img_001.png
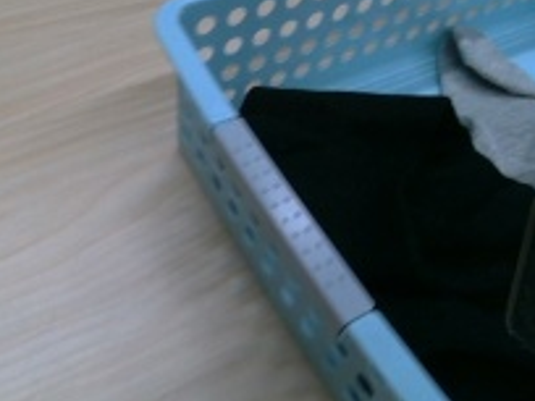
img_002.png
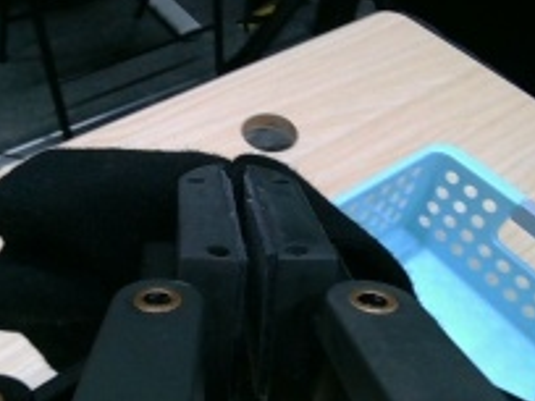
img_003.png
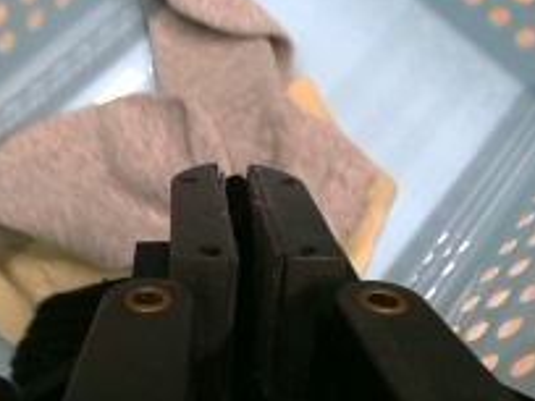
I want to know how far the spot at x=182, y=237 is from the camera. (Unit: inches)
3.5 inches
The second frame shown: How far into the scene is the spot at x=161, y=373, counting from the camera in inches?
2.4 inches
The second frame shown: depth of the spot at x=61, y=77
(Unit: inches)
59.3 inches
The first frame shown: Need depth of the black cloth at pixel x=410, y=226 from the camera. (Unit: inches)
8.9 inches
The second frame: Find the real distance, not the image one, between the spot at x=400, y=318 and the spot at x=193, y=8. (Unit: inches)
70.5 inches
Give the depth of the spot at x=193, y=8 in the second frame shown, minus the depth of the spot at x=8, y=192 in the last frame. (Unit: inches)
61.3 inches
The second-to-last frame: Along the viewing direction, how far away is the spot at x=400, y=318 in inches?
2.9 inches
